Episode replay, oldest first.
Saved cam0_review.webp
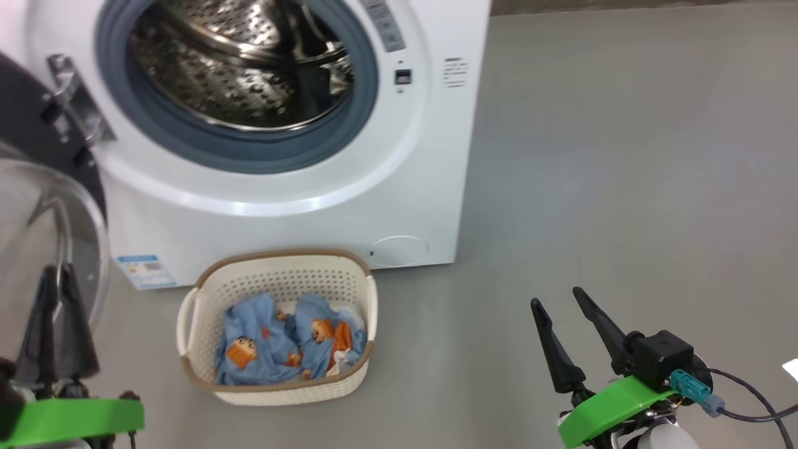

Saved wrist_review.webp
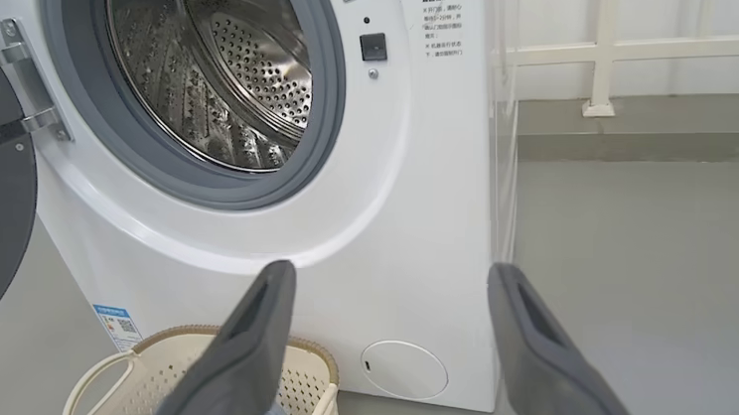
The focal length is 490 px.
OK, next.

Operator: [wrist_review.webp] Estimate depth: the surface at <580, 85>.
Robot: Along the camera's viewing axis, the surface at <580, 85> is 1142 millimetres out.
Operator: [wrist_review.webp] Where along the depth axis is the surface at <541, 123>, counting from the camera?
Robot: Along the camera's viewing axis, the surface at <541, 123> is 1119 millimetres out.
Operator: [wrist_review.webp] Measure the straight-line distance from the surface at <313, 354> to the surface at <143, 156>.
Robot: As the crow flies, the surface at <313, 354> to the surface at <143, 156> is 293 millimetres.
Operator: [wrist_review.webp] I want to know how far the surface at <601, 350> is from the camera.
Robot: The scene depth at the surface at <601, 350> is 660 millimetres.
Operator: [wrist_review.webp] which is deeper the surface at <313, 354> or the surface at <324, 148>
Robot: Checking the surface at <313, 354> against the surface at <324, 148>, the farther from the camera turns out to be the surface at <313, 354>.
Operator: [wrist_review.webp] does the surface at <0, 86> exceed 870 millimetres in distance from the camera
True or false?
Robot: false
